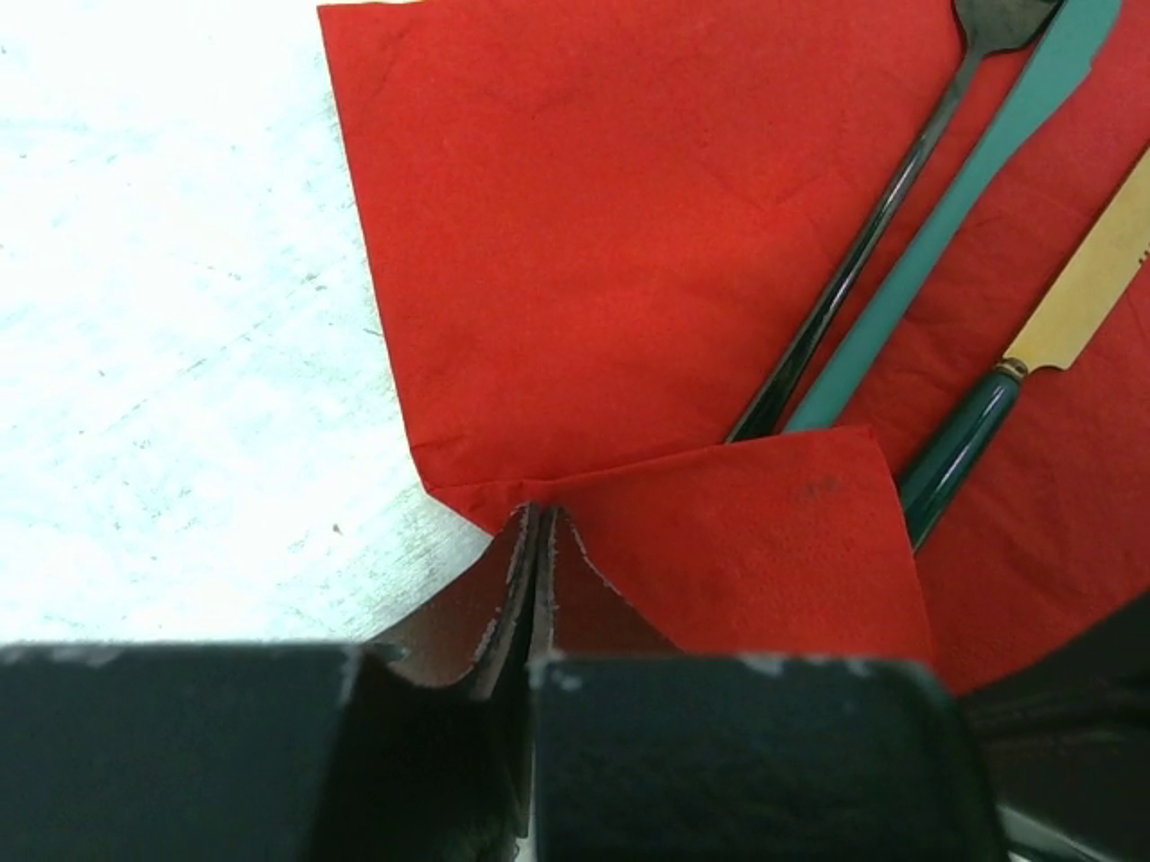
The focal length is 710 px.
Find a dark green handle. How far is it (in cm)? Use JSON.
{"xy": [931, 480], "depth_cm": 15.5}
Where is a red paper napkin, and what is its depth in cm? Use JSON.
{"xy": [613, 193], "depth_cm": 15.7}
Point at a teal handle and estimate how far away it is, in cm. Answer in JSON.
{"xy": [1055, 70], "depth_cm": 16.6}
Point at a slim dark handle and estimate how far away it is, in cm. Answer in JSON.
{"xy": [760, 421], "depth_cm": 15.6}
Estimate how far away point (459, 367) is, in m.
0.152
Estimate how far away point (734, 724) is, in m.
0.031
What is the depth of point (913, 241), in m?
0.161
